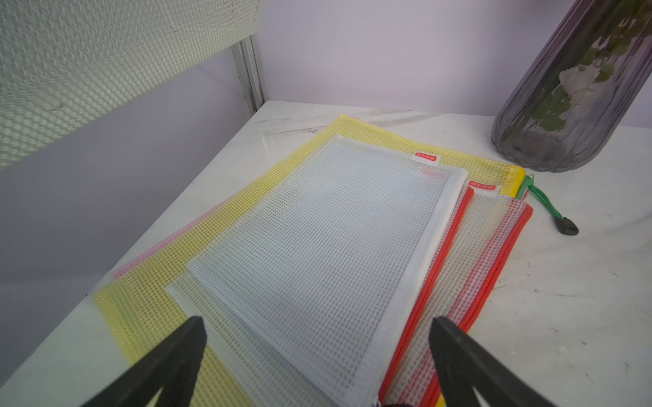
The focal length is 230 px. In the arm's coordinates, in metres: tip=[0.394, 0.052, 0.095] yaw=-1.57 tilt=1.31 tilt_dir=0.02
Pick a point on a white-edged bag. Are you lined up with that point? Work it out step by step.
White-edged bag: pixel (318, 246)
Spot straight below the gripper: (331, 377)
Offset right in the image ~ -0.009 m
Offset up in the image ~ 0.094 m
Image right, in the arm's axes = (cos(yaw), sin(yaw)) = (cos(-1.57), sin(-1.57)) = (0.001, -1.000)
Image up, in the arm's axes = (-sin(yaw), cos(yaw)) = (1.000, 0.001)
Move = offset right * image right + offset up * image up = -0.009 * (0.001, -1.000) + 0.094 * (1.000, 0.001) = (0.094, 0.009) m
Goal = tip + move = (0.394, 0.052) + (0.094, 0.009) = (0.488, 0.061) m
Distance to move = sqrt(0.094**2 + 0.009**2) = 0.094 m
Lined up (within 0.02 m)? 0.094 >= 0.02, so no
